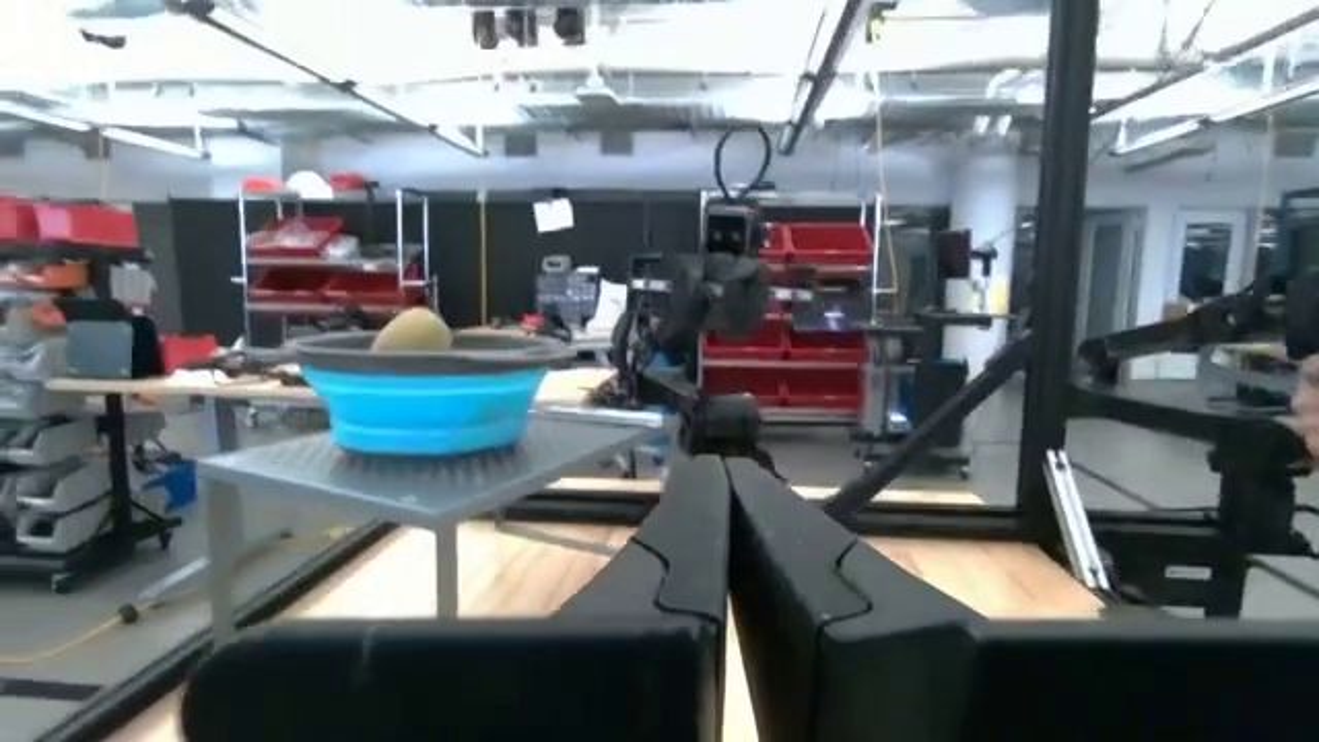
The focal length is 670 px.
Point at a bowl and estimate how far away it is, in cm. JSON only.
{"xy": [437, 402], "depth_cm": 44.9}
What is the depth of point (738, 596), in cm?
9.0
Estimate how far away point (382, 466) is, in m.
0.47
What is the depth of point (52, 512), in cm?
240.0
